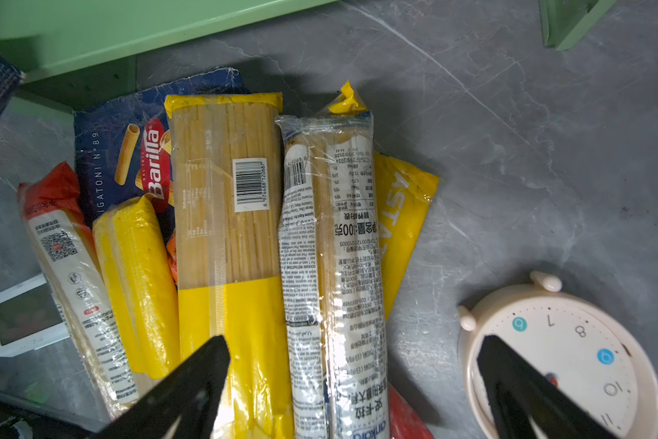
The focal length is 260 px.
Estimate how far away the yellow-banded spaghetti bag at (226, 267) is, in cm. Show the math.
Real size ≈ 7.2 cm
Edge pixels: (178, 269), (279, 265)
Apparent size = √((279 - 178)² + (269 - 265)²) = 101 px
Depth = focal length · real size / apparent size = 260 · 7.2 / 101 = 18.5 cm
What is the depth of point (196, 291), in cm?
17.9
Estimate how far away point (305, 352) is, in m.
0.18
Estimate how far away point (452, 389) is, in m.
0.23
